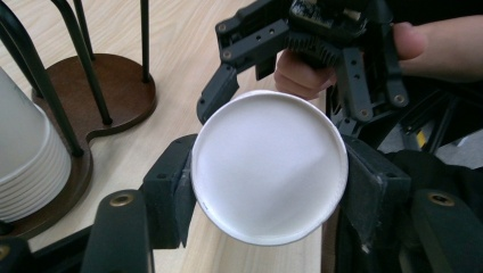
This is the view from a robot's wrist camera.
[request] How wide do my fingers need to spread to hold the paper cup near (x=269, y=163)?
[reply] About 5.1 cm, judging by the image.
